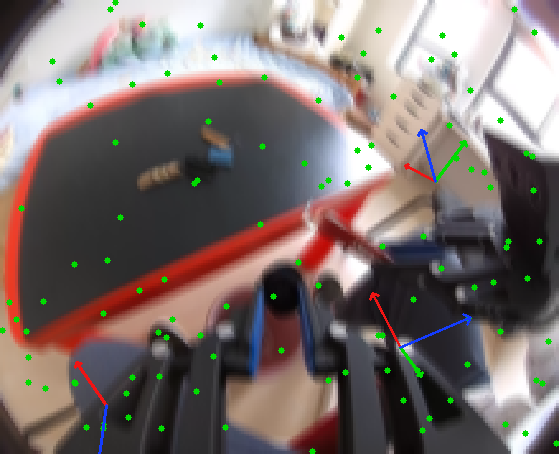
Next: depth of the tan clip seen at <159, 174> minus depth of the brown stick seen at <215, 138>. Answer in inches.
-2.5
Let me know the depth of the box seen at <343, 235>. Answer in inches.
5.7
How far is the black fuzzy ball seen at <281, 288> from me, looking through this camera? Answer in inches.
4.5
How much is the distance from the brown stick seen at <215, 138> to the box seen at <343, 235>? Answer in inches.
10.1
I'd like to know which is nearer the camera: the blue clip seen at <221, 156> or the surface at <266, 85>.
blue clip seen at <221, 156>
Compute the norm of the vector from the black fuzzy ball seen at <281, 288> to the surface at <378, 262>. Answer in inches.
3.0
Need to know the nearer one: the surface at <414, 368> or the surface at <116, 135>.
surface at <414, 368>
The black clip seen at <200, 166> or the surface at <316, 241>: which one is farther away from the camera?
surface at <316, 241>
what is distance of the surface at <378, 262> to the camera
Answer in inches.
5.6
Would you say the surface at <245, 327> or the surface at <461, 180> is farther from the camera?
surface at <461, 180>
